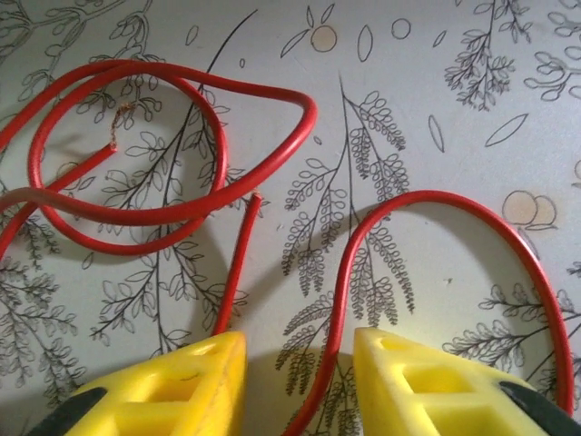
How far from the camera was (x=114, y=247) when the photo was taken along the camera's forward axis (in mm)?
104

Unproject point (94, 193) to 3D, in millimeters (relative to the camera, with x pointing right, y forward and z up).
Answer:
(-62, 109, 8)

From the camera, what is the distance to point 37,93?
11.5 cm

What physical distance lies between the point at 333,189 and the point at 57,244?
86 mm

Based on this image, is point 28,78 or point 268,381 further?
point 28,78

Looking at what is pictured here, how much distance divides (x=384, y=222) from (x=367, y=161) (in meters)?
0.018

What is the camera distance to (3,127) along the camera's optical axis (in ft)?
0.378

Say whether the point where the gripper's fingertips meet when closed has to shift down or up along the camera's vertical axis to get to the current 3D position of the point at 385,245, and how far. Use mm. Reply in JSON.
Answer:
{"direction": "up", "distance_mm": 27}

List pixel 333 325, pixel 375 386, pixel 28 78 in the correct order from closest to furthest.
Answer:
1. pixel 375 386
2. pixel 333 325
3. pixel 28 78

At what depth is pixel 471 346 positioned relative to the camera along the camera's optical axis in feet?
0.298

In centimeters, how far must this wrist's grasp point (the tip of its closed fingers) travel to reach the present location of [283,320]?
0.9

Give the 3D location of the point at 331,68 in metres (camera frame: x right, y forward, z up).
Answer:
(0.011, 0.104, 0.044)

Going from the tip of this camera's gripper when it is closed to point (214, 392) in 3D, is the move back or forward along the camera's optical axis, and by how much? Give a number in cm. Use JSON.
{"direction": "back", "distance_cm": 3.1}

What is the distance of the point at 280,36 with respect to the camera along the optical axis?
10.7cm

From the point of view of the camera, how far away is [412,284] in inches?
3.72

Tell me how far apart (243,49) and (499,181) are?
0.084 m

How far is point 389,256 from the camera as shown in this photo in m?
0.096

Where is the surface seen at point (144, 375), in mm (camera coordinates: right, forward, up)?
(-29, 69, -31)

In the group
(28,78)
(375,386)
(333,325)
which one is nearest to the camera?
(375,386)

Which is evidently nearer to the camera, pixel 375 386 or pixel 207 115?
pixel 375 386

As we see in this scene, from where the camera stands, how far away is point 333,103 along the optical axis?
0.103m

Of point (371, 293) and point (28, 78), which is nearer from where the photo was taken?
point (371, 293)

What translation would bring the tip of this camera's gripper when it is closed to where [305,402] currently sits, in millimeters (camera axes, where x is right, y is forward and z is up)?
(1, 0, -15)

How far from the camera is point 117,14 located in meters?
0.115

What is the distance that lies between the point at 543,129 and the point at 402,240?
4.9 centimetres

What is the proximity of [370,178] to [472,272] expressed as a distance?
0.120 ft

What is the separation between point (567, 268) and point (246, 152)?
92 mm
